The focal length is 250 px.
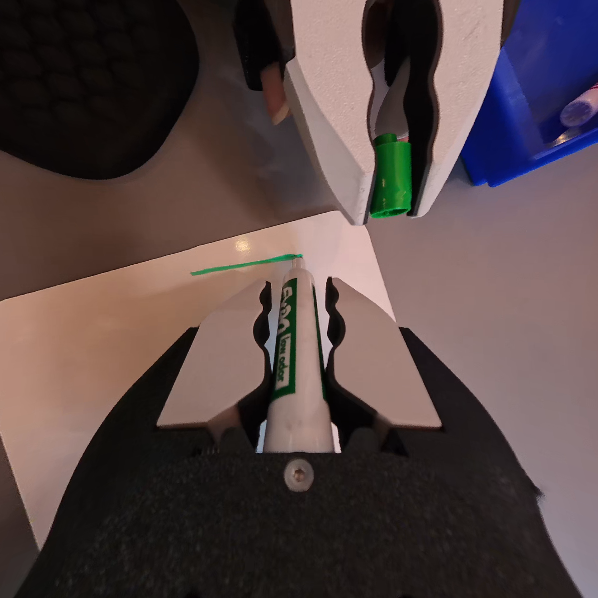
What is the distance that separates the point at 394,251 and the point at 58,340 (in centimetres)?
20.9

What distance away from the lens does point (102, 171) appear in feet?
0.463

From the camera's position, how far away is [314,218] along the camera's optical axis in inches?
6.47

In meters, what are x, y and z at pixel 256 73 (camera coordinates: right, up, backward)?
(-0.017, 0.090, -0.100)

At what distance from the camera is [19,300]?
13.6cm

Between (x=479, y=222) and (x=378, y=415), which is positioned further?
(x=479, y=222)

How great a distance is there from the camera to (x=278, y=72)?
0.304ft

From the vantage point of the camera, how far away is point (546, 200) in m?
0.194

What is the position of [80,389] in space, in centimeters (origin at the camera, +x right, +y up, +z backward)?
(-12.1, -5.0, -13.9)

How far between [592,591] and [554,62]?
40.3 cm

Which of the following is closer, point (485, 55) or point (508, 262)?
point (485, 55)

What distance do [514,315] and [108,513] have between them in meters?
0.241

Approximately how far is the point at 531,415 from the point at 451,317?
3.77 inches

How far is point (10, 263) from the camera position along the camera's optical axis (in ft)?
0.449

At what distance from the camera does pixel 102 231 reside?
145mm

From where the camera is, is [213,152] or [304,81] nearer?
[304,81]

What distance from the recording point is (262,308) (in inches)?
4.10

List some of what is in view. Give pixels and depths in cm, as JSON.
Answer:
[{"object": "cap", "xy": [390, 181], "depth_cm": 9.1}, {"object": "black chair", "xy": [81, 81], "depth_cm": 13.1}]
